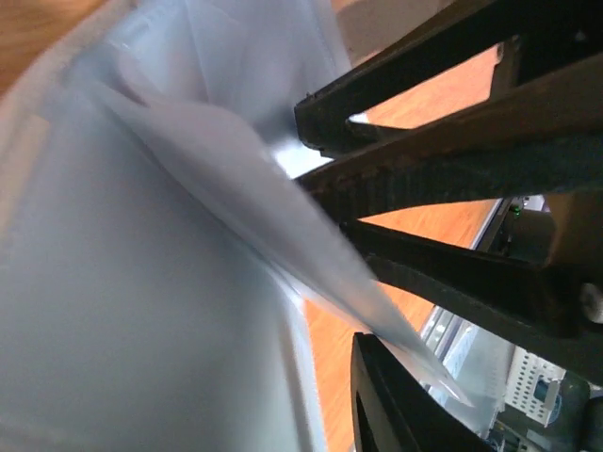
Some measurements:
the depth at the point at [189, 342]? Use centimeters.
~9.7 centimeters

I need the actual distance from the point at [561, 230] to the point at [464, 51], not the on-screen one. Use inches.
~1.9 inches

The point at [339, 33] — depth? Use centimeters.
~13.3 centimeters

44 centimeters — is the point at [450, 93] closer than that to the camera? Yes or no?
yes

